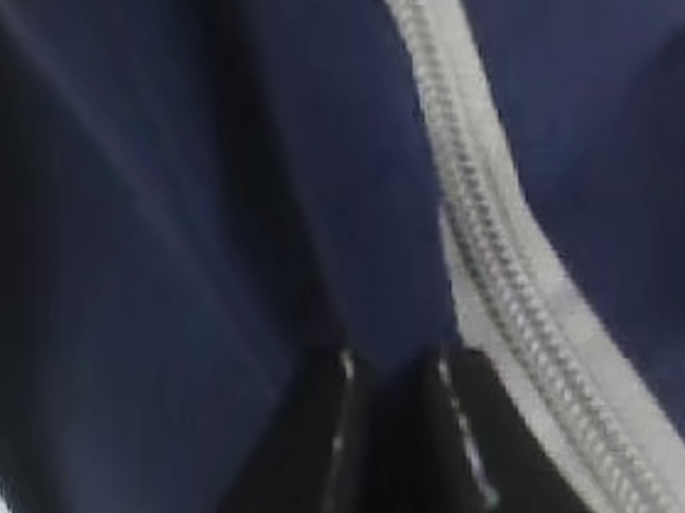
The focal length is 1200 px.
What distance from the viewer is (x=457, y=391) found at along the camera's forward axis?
0.108 m

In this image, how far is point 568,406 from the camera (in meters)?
0.131

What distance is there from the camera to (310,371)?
11.2cm

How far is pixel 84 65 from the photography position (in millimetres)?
140

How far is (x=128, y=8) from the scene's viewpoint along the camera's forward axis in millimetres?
138

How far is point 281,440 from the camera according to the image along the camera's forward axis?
0.325ft

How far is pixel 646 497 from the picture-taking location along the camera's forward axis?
0.131 m

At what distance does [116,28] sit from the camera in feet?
0.453

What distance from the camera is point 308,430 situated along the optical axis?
0.330ft

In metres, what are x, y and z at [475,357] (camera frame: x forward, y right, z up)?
(0.115, 0.012, -0.009)
